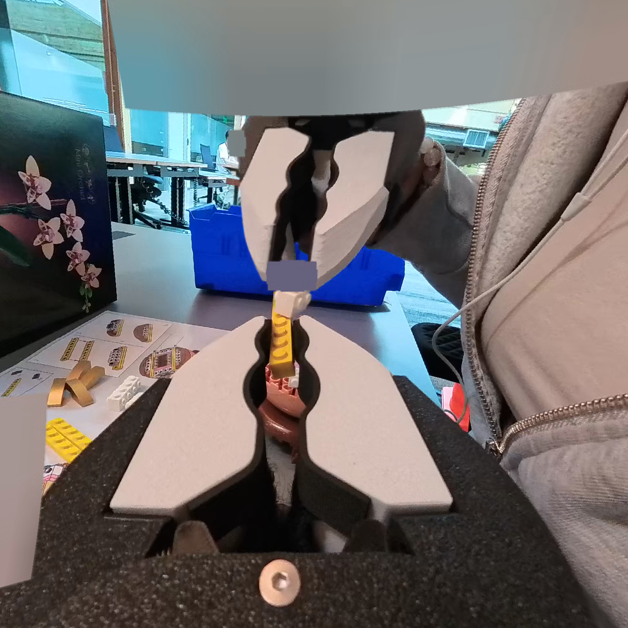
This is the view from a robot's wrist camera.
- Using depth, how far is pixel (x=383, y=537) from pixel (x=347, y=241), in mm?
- About 114 mm.
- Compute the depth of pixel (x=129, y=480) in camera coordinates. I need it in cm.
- About 6.2 cm.
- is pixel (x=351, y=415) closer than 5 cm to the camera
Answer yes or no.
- No.
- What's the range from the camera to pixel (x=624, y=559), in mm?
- About 129 mm.
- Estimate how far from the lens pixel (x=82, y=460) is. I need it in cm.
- About 6.6 cm.
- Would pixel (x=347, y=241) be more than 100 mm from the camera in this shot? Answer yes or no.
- Yes.
